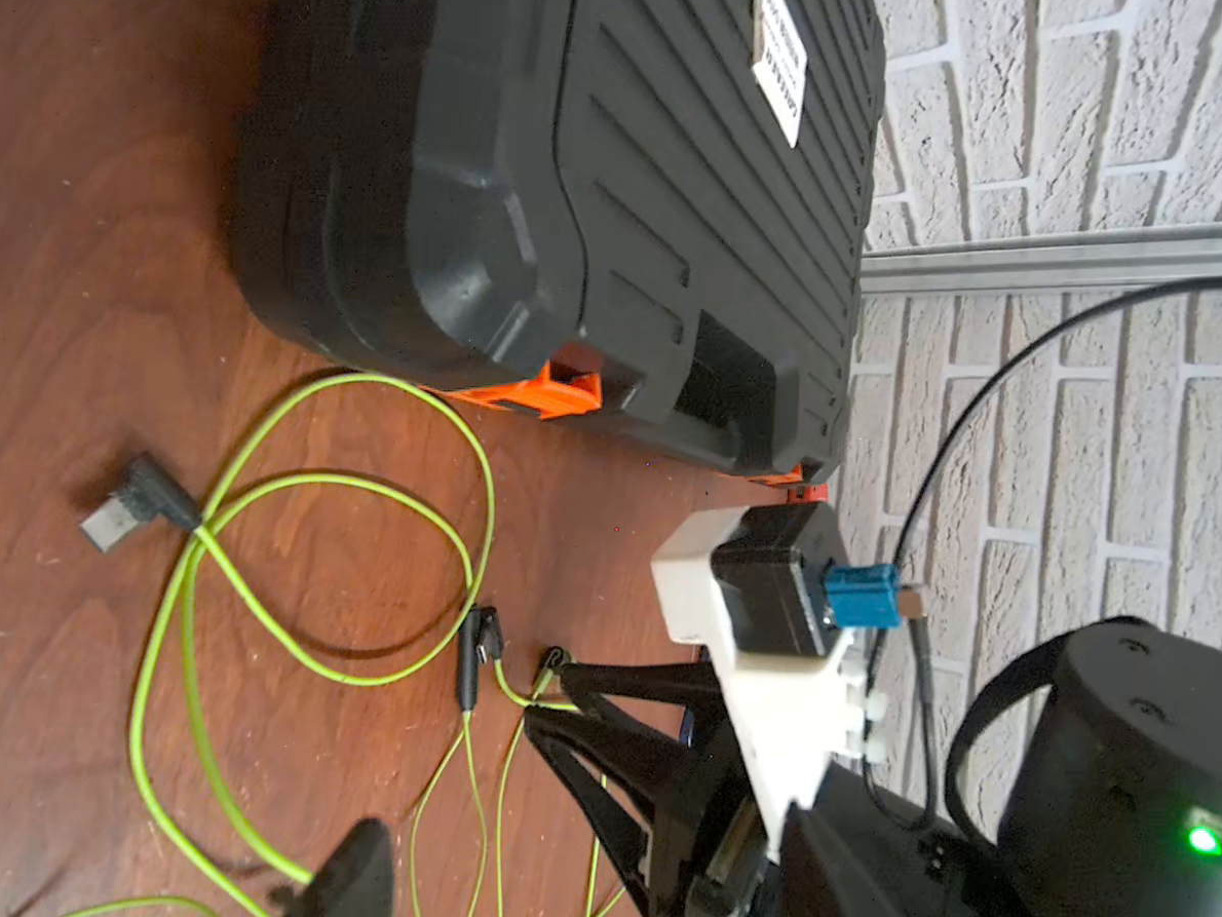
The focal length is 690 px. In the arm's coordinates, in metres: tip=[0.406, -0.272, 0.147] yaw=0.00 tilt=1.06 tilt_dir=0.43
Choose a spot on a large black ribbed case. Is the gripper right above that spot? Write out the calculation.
Large black ribbed case: pixel (582, 130)
Where the gripper would land: (130, 642)
Gap right in the image ≈ 0.072 m
Gap up in the image ≈ 0.114 m
Image right, in the arm's axes = (cos(yaw), sin(yaw)) = (cos(0.00), sin(0.00)) = (1.000, 0.000)
Image up, in the arm's axes = (-sin(yaw), cos(yaw)) = (0.000, 1.000)
Move = gap right × image right + gap up × image up = 0.072 × (1.000, 0.000) + 0.114 × (0.000, 1.000) = (0.072, 0.114) m
New position = tip + move = (0.406, -0.272) + (0.072, 0.114) = (0.478, -0.158) m
Distance to move = √(0.072² + 0.114²) = 0.135 m
Lined up (within 0.02 m)? 0.135 ≥ 0.02, so no
